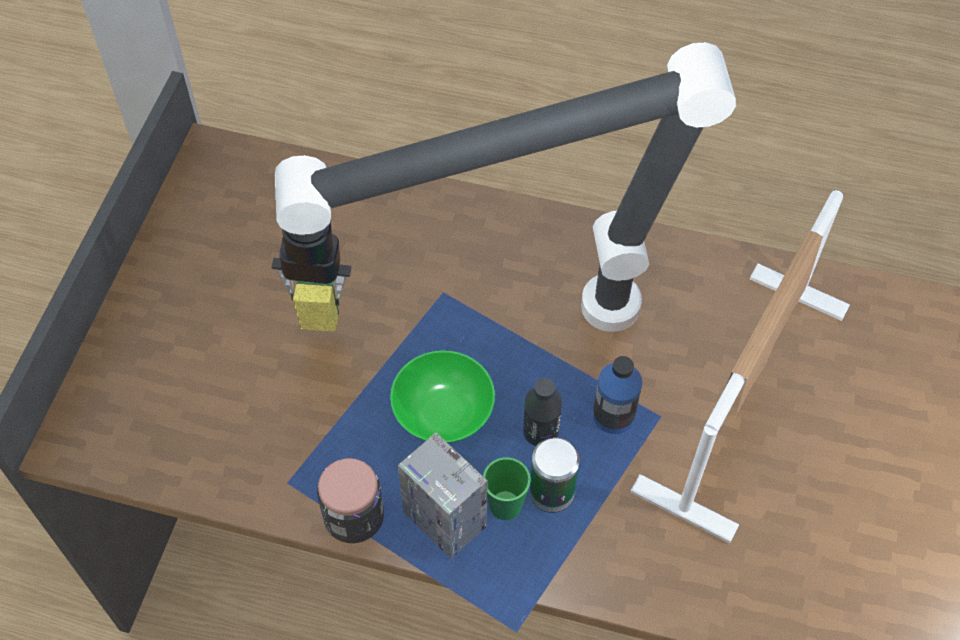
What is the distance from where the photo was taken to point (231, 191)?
2.19 metres

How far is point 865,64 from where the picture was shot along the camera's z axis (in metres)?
3.33

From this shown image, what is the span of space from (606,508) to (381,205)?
2.153ft

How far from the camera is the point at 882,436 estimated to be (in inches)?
76.58

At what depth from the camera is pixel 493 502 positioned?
5.951ft

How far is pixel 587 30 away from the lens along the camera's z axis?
3.39 meters

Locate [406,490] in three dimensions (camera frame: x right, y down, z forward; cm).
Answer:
(-10.2, 23.8, 178.8)

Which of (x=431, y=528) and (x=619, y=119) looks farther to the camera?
(x=431, y=528)

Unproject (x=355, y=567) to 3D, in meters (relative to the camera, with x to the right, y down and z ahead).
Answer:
(-0.253, 0.503, 2.605)

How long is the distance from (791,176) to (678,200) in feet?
0.96

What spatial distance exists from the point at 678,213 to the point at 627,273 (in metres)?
1.21

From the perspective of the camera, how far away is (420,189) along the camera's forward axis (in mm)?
2191

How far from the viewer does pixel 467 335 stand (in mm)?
2038

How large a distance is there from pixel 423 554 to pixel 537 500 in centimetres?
18.2

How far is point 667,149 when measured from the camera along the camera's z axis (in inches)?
66.88

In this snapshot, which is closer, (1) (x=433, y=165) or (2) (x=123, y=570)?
(1) (x=433, y=165)

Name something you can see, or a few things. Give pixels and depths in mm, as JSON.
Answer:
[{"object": "cup", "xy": [506, 485], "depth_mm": 1878}, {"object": "bottle", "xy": [542, 412], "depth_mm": 1848}]

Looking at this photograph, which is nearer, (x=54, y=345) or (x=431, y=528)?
(x=431, y=528)
